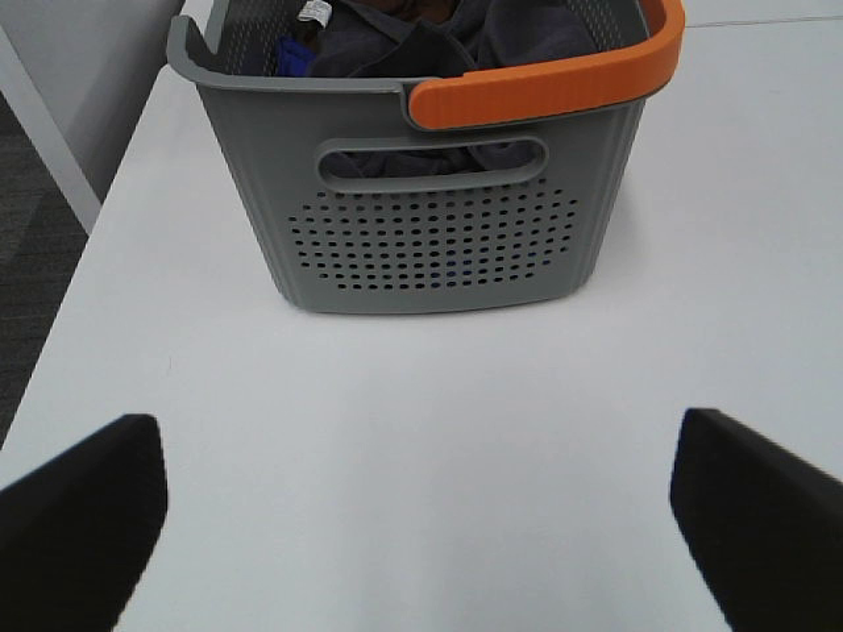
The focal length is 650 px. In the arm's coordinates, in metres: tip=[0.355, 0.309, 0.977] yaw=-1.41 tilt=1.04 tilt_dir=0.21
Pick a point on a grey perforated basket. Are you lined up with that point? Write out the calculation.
Grey perforated basket: pixel (435, 252)
Going straight down, the gripper lands: below the picture
Offset right in the picture ~ -0.001 m
Offset up in the picture ~ 0.214 m
Picture right, in the arm's axes = (cos(yaw), sin(yaw)) = (cos(-1.41), sin(-1.41)) = (0.160, -0.987)
Picture up, in the arm's axes = (-sin(yaw), cos(yaw)) = (0.987, 0.160)
Move = offset right * picture right + offset up * picture up = -0.001 * (0.160, -0.987) + 0.214 * (0.987, 0.160) = (0.211, 0.035) m
Target = tip + move = (0.355, 0.309) + (0.211, 0.035) = (0.566, 0.344) m
Length of the move = sqrt(0.211**2 + 0.035**2) = 0.214 m
Lined up (within 0.02 m)? 0.214 >= 0.02, so no
